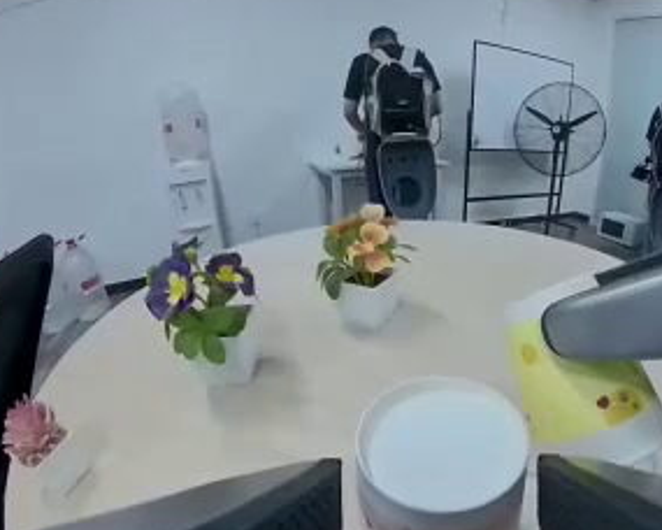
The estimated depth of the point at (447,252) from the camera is 0.7 m.
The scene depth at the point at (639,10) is 2.3 m.
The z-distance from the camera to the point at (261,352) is 0.4 m.
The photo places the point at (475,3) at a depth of 2.5 m.
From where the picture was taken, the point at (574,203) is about 3.2 m away.
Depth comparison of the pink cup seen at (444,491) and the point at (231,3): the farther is the point at (231,3).
